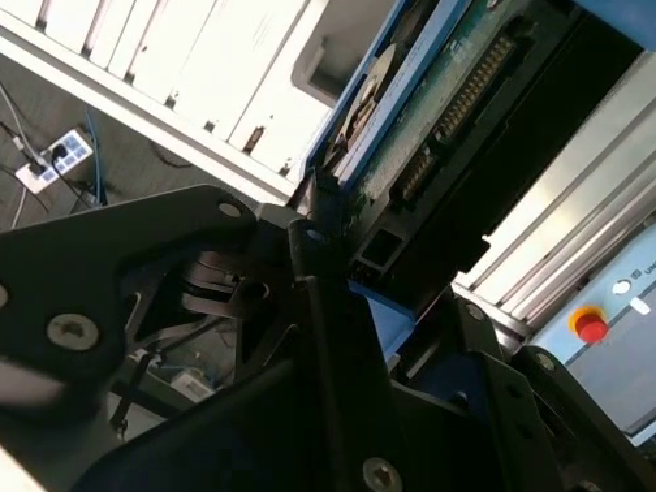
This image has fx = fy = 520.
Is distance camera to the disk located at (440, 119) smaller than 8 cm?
No.
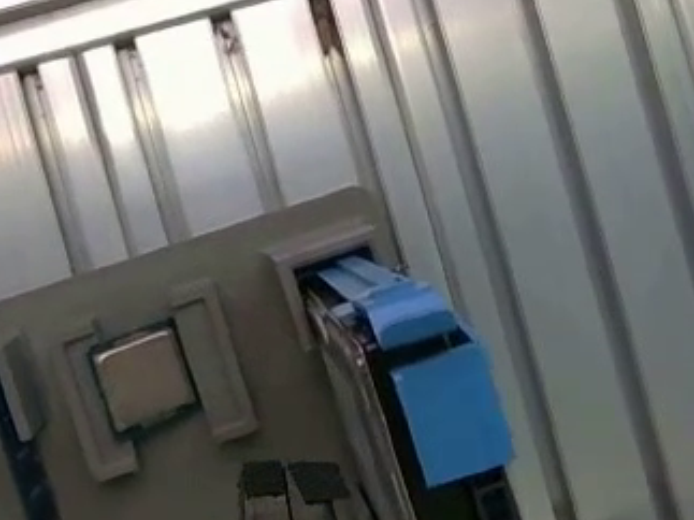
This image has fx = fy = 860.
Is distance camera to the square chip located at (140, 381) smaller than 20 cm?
No.
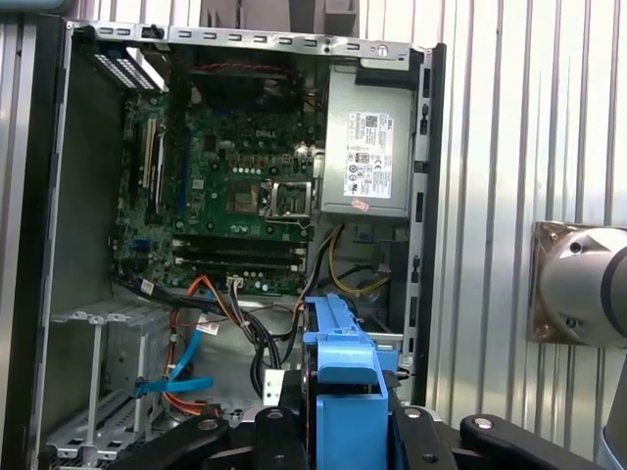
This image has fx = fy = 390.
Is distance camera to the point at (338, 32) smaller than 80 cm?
Yes.
